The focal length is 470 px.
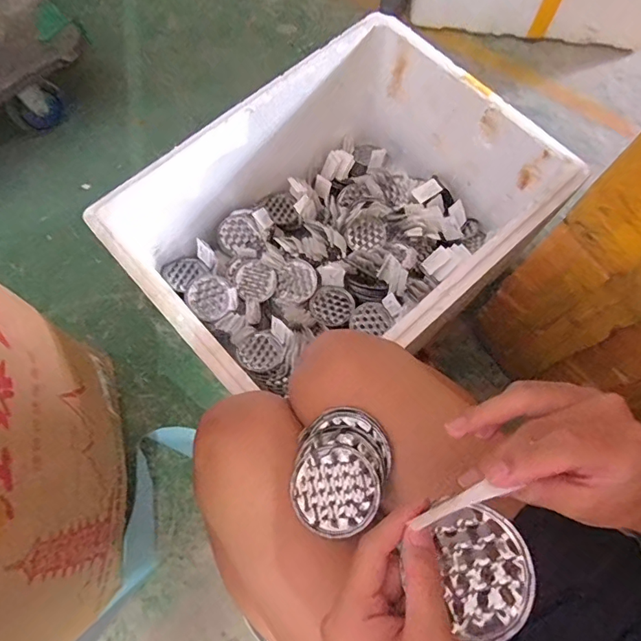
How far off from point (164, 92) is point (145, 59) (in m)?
0.114

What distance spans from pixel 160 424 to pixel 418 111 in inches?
28.61

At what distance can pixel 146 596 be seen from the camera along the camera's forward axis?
75.5 cm

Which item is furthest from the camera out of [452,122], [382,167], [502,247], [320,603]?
[382,167]

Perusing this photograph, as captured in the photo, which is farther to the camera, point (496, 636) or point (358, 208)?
point (358, 208)

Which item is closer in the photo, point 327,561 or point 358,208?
point 327,561

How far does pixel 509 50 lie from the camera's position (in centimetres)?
111.4

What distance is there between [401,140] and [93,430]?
74.6cm

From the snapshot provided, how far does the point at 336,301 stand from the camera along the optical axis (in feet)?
2.719

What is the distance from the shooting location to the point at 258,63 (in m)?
1.136

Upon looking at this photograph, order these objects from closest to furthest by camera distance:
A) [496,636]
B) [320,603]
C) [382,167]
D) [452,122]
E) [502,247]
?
[496,636] → [320,603] → [502,247] → [452,122] → [382,167]

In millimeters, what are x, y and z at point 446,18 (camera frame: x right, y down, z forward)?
(302, -723, 1122)

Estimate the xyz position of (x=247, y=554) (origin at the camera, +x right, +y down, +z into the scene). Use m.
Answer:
(-0.066, 0.210, 0.423)

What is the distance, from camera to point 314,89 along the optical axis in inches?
29.93

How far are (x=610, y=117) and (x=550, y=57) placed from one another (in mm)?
206

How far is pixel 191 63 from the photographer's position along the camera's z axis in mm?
1130

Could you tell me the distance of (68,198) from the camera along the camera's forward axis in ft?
3.299

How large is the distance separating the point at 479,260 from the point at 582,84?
2.602ft

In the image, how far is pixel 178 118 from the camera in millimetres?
1076

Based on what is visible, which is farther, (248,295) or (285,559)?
(248,295)

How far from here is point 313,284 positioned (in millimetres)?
839

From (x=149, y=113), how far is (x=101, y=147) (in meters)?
0.136

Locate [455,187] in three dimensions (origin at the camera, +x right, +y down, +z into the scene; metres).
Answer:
(0.258, -0.254, 0.893)
